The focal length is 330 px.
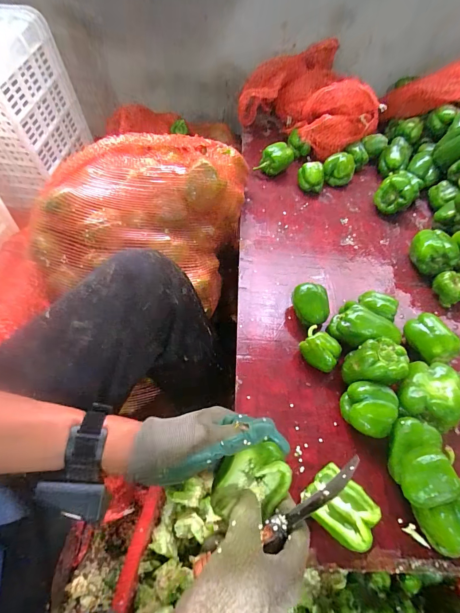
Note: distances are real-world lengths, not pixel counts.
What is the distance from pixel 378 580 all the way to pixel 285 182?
800 mm

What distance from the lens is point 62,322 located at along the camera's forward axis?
1.388 feet

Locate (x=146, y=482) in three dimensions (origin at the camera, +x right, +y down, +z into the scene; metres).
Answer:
(-0.089, 0.189, 0.352)

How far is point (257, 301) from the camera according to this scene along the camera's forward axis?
1.986ft

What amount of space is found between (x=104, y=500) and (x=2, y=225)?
79.1cm

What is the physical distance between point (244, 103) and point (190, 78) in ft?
1.123

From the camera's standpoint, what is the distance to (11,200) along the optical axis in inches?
40.21

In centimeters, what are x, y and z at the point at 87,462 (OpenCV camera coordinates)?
(-14.5, 15.8, 33.4)

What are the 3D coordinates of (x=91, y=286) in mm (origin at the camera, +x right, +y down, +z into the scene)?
(-184, -27, 435)

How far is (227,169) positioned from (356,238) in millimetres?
324

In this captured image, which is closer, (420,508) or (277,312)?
(420,508)

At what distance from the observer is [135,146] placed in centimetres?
66.4

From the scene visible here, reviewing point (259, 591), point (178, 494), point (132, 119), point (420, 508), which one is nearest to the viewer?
point (259, 591)

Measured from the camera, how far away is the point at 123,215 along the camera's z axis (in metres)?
0.607

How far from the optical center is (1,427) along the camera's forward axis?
317 mm

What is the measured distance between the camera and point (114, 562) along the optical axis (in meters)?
0.645

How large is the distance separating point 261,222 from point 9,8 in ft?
2.728

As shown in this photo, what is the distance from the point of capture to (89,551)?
63.4 centimetres

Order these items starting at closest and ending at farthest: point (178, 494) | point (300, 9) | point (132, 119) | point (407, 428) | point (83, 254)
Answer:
point (407, 428) → point (178, 494) → point (83, 254) → point (300, 9) → point (132, 119)

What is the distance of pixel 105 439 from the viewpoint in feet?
1.120

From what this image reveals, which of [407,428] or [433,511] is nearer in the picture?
[433,511]

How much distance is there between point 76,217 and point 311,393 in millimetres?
505

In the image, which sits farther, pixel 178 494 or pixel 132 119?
pixel 132 119
